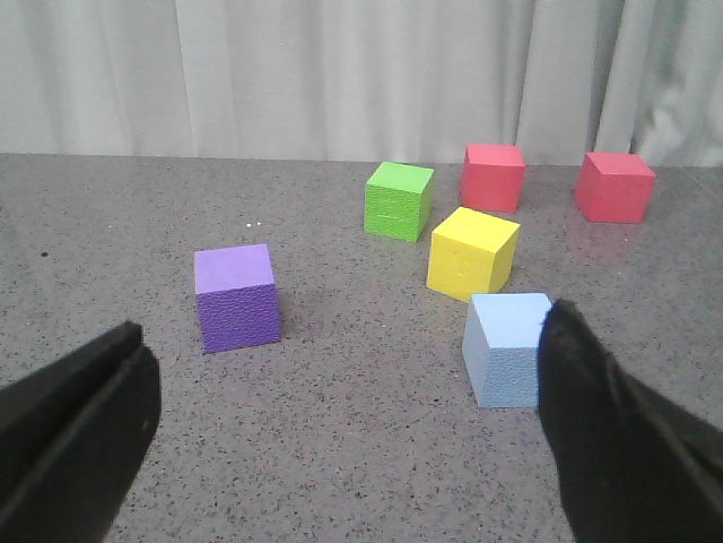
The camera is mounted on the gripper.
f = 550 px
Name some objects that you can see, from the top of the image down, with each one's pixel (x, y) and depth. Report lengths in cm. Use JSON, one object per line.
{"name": "white curtain", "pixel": [407, 80], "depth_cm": 70.8}
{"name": "red cube", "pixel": [493, 175], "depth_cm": 62.8}
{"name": "red cube", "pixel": [611, 187], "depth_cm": 61.4}
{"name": "green cube", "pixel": [398, 196], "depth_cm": 56.9}
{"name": "yellow cube", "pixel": [472, 251], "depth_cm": 47.6}
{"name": "purple cube", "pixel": [236, 296], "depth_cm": 42.1}
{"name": "light blue cube", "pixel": [502, 332], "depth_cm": 38.5}

